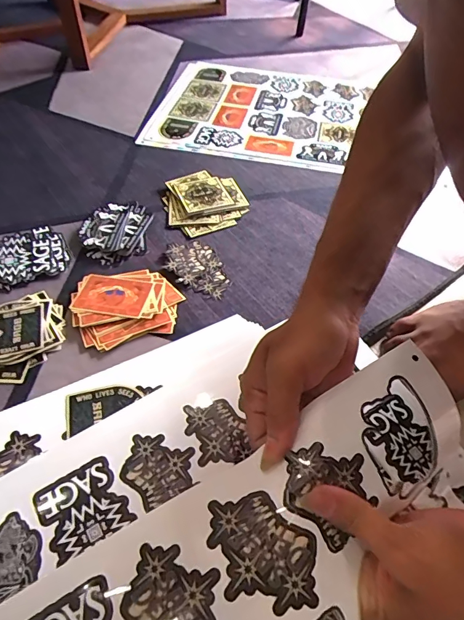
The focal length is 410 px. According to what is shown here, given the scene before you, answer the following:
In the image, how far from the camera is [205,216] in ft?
1.775

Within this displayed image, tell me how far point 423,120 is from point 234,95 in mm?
519

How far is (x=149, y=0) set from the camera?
3.562 ft

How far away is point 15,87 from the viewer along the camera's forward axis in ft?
2.525

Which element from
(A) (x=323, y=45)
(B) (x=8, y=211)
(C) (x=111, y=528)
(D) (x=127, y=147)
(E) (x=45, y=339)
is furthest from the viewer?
(A) (x=323, y=45)

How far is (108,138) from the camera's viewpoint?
661 mm

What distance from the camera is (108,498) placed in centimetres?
30.3

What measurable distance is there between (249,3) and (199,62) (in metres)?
0.331

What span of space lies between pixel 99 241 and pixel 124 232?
0.035 metres

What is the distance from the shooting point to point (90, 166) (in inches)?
23.93

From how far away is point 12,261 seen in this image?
0.473 meters

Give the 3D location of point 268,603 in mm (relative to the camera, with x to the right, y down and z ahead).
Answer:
(20, 161, 225)

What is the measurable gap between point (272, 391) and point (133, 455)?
0.433ft

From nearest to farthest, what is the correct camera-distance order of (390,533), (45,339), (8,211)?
(390,533) < (45,339) < (8,211)

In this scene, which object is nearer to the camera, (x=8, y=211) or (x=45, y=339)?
(x=45, y=339)

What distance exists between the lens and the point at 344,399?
0.919 feet

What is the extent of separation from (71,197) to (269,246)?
0.284m

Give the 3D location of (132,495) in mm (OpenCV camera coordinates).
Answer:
(-75, 139, 306)

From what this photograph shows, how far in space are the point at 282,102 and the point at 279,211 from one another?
12.17 inches

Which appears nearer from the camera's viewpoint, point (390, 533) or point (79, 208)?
point (390, 533)

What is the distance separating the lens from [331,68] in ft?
2.774

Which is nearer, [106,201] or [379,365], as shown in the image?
[379,365]

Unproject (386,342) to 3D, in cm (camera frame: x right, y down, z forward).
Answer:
(16.1, 3.4, 42.5)
